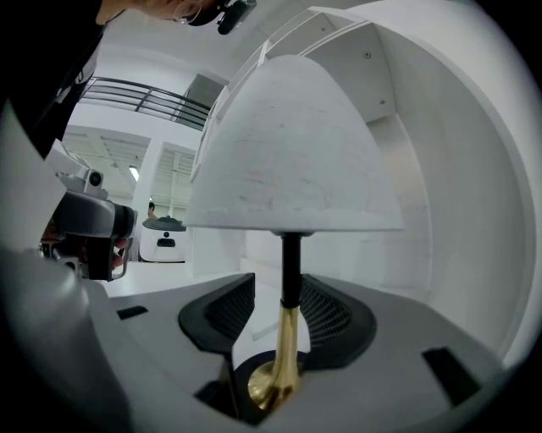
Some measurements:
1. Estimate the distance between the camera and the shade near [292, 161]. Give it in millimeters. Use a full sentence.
From the viewpoint of this photo, the shade near [292, 161] is 70 millimeters away.
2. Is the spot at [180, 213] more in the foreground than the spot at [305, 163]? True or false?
false
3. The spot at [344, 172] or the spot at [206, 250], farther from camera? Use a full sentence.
Of the spot at [344, 172] and the spot at [206, 250], the one farther from the camera is the spot at [206, 250].
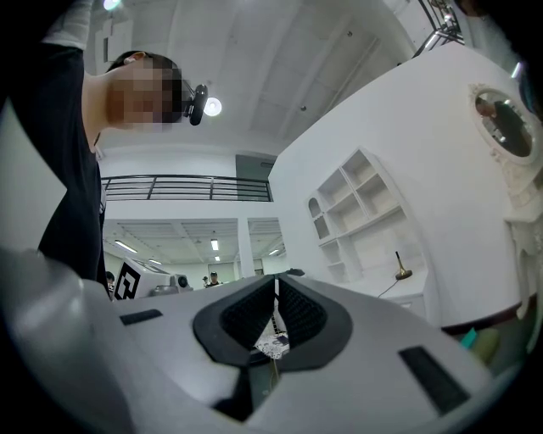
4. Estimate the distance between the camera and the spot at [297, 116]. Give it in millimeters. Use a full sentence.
From the viewpoint of this photo, the spot at [297, 116] is 3847 millimeters away.
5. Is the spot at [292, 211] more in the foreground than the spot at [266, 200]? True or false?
true
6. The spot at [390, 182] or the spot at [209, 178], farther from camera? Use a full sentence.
Of the spot at [390, 182] and the spot at [209, 178], the one farther from the camera is the spot at [209, 178].
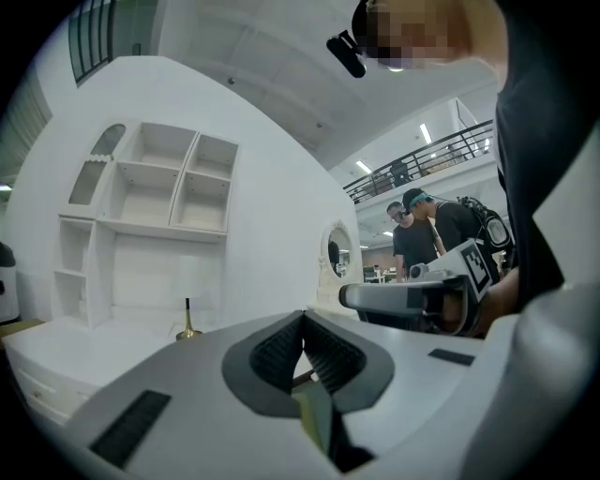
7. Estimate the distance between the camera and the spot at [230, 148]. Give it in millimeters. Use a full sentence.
From the viewpoint of this photo, the spot at [230, 148] is 797 millimeters away.
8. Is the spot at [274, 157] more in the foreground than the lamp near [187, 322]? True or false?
false
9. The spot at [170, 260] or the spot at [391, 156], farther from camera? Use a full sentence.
Of the spot at [170, 260] and the spot at [391, 156], the one farther from the camera is the spot at [391, 156].
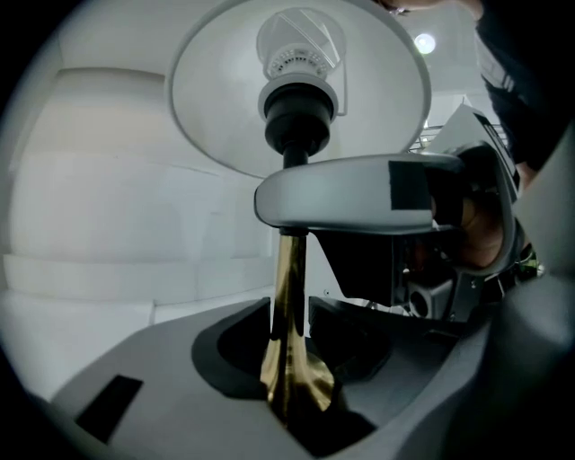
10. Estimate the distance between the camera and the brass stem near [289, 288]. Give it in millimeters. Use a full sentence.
From the viewpoint of this photo, the brass stem near [289, 288] is 83 millimeters away.
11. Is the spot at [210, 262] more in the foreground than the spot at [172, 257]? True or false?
false
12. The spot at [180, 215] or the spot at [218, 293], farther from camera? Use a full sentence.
Of the spot at [180, 215] and the spot at [218, 293], the one farther from the camera is the spot at [218, 293].
